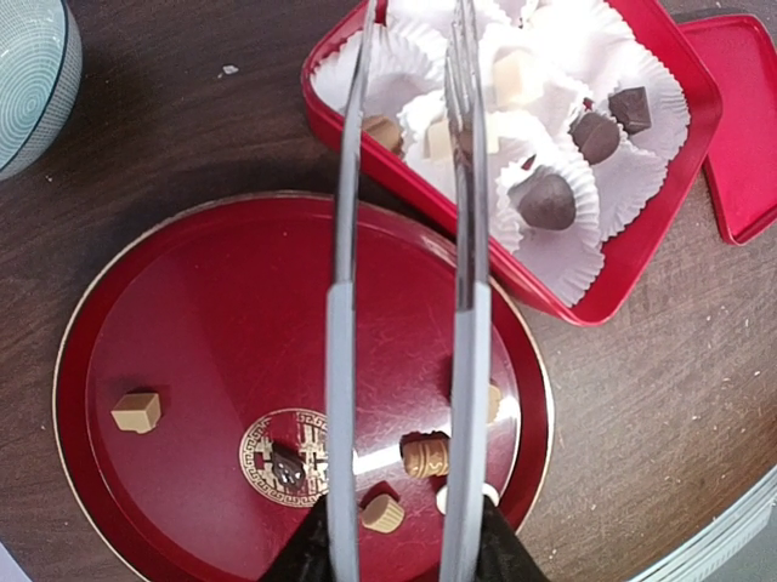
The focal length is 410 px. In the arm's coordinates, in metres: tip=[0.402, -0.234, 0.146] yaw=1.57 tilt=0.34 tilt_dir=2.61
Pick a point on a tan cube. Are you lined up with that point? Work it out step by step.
Tan cube: pixel (136, 410)
Spot straight below the gripper: (361, 368)
Error right in the image ≈ -0.127 m
Error up in the image ≈ -0.016 m
Image right, in the arm's axes = (cos(yaw), sin(yaw)) = (cos(1.57), sin(1.57)) = (0.001, 1.000)
Image up, in the arm's axes = (-sin(yaw), cos(yaw)) = (-1.000, 0.001)
Move = error right · image right + error up · image up = -0.127 · (0.001, 1.000) + (-0.016) · (-1.000, 0.001) = (0.016, -0.127) m
Goal = tip + move = (0.402, -0.234) + (0.016, -0.127) = (0.418, -0.361) m
Length of the move = √(0.016² + (-0.127)²) = 0.128 m
Lined up (within 0.02 m)? 0.128 ≥ 0.02, so no
